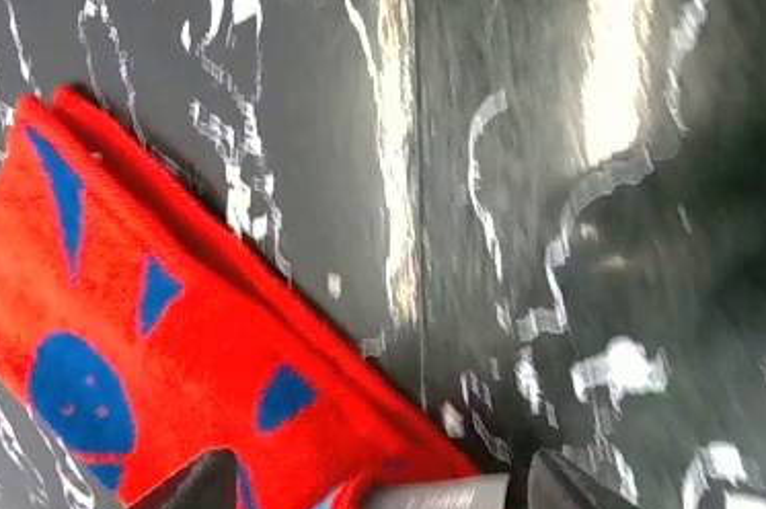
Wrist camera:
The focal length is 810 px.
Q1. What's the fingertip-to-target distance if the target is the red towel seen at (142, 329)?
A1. 14 cm.

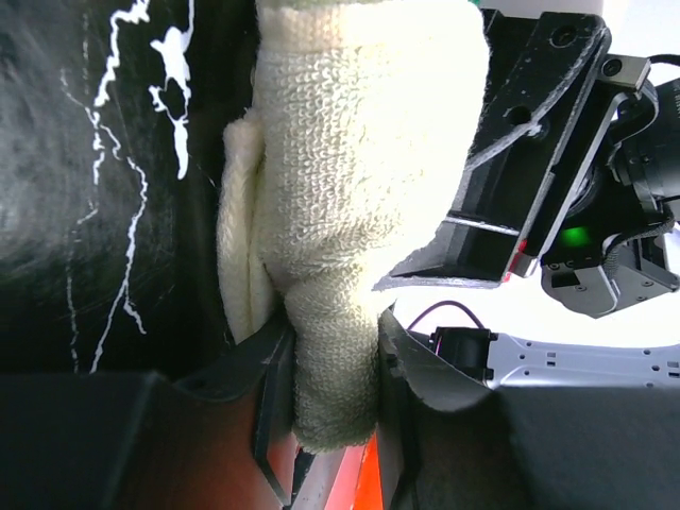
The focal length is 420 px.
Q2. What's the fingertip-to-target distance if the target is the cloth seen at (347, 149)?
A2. 7 cm.

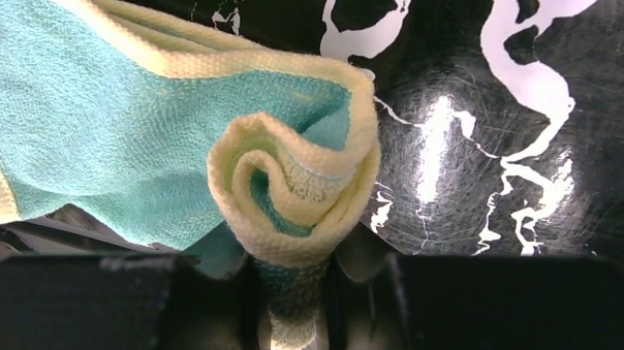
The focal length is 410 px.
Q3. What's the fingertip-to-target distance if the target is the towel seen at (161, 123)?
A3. 5 cm.

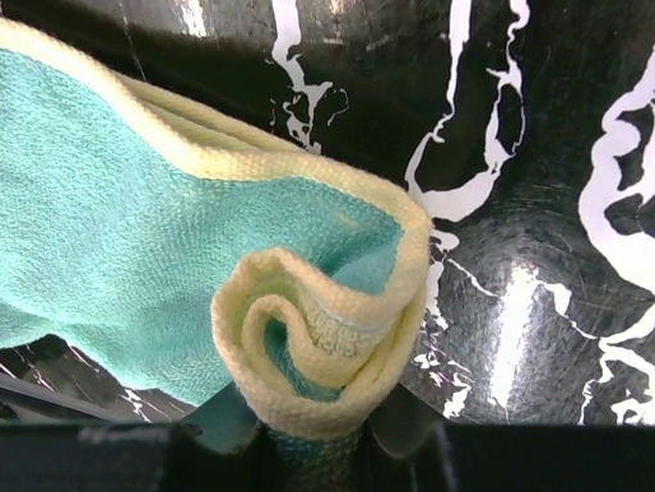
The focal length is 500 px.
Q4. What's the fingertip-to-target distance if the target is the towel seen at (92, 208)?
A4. 7 cm.

